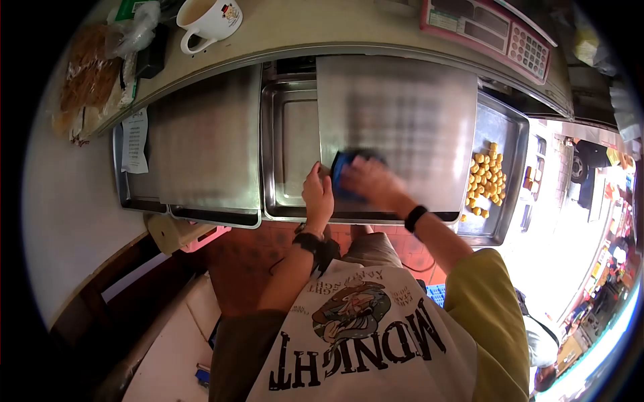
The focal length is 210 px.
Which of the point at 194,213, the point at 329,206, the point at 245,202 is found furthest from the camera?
the point at 194,213

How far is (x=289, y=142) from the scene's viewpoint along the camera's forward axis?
0.552 m

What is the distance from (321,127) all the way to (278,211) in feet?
0.934

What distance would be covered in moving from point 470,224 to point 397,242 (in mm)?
668

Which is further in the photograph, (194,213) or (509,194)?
(509,194)

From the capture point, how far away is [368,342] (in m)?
0.198

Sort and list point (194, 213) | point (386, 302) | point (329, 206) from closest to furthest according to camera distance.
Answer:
point (386, 302), point (329, 206), point (194, 213)

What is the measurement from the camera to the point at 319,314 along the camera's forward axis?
288mm

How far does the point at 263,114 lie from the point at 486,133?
0.793 m

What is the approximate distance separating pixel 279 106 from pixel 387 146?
0.320 meters

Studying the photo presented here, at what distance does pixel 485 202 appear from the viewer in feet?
2.256

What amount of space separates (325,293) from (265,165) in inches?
14.96

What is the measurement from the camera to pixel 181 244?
799 millimetres

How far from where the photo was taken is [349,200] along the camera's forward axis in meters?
0.513

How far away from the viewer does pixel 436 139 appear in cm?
44.1

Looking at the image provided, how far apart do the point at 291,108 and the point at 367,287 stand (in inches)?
19.22

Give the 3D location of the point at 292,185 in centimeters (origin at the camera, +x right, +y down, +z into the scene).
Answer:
(-12.9, -6.3, 59.4)

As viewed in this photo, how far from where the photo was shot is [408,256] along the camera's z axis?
136.3 cm

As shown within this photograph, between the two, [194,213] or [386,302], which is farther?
[194,213]

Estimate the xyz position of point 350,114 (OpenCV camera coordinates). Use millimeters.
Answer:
(31, -209, 431)

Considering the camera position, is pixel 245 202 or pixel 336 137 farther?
pixel 245 202

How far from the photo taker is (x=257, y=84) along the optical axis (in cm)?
39.6

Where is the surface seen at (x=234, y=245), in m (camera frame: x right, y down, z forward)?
(-0.738, 0.276, 1.344)
